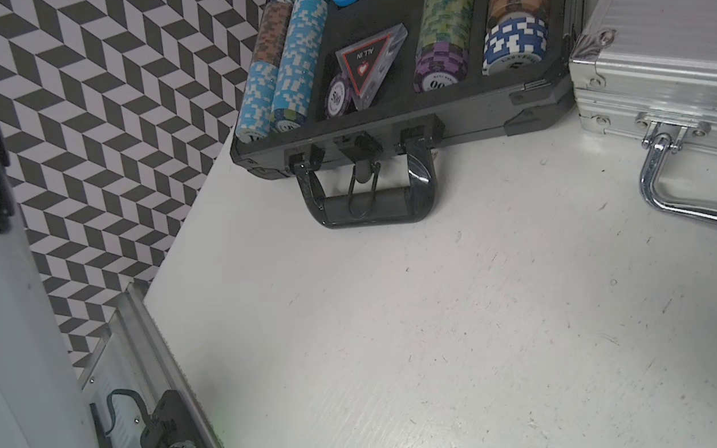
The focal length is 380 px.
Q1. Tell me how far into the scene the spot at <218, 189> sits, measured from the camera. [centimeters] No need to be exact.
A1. 49

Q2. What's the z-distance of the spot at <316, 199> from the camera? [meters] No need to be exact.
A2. 0.36

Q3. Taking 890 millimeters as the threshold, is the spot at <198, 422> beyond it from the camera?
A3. No

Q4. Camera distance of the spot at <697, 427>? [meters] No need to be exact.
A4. 0.17

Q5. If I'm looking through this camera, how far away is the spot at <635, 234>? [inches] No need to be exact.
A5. 9

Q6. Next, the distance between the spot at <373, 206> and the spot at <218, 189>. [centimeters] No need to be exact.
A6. 25

